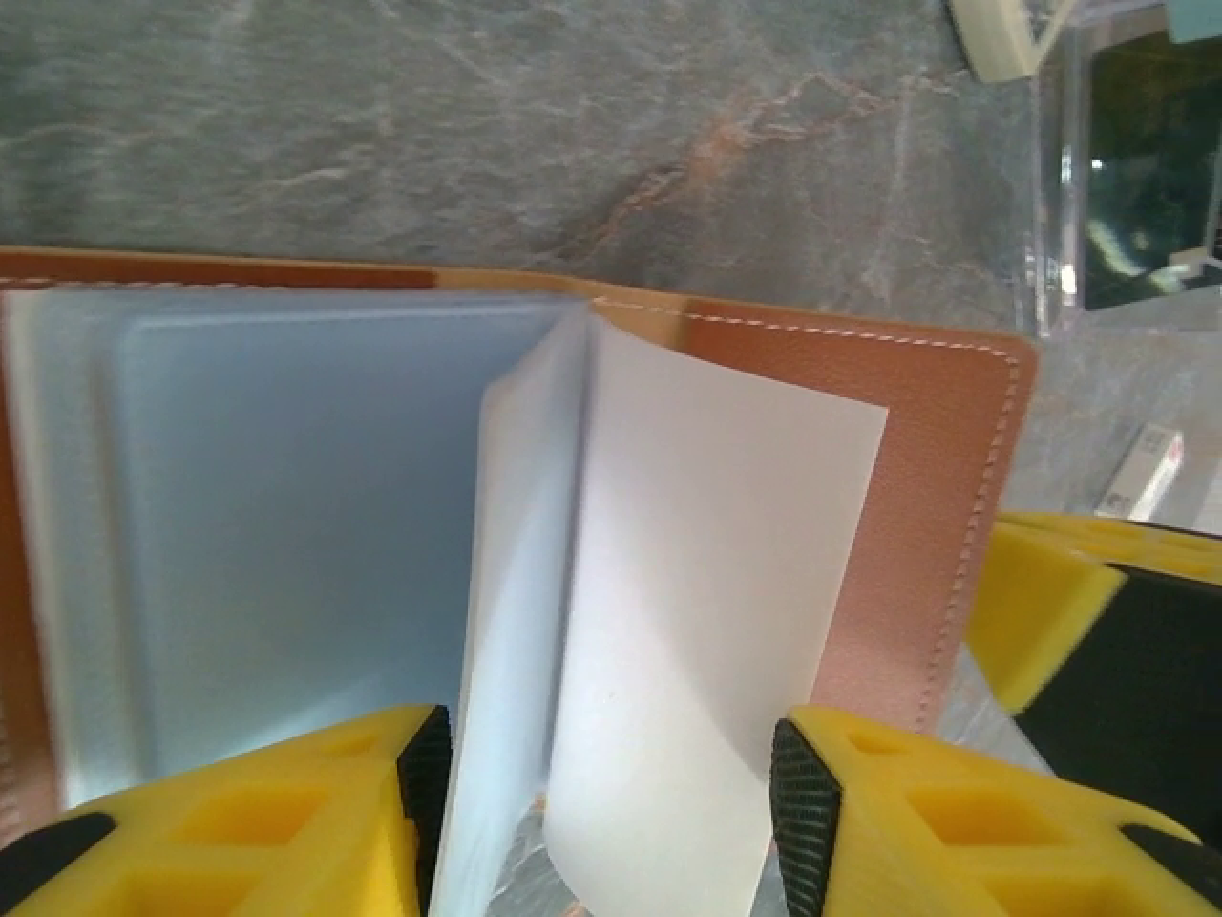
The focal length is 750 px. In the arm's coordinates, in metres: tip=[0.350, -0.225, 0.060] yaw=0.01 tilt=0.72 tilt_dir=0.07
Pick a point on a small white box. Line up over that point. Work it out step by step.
Small white box: pixel (1152, 463)
Spot straight below the gripper: (502, 647)
Error right in the image ≈ 0.369 m
Error up in the image ≈ -0.082 m (measured in the arm's xy plane; from this camera angle, the point appears above the landing spot)
Image right, in the arm's axes = (cos(yaw), sin(yaw)) = (cos(0.01), sin(0.01)) = (1.000, 0.010)
Image up, in the arm's axes = (-sin(yaw), cos(yaw)) = (-0.010, 1.000)
Move = error right * image right + error up * image up = 0.369 * (1.000, 0.010) + (-0.082) * (-0.010, 1.000) = (0.370, -0.078) m
New position = tip + move = (0.350, -0.225) + (0.370, -0.078) = (0.720, -0.303) m
Length of the move = sqrt(0.370^2 + (-0.078)^2) = 0.378 m
Lined up already (within 0.02 m)? 0.378 >= 0.02, so no
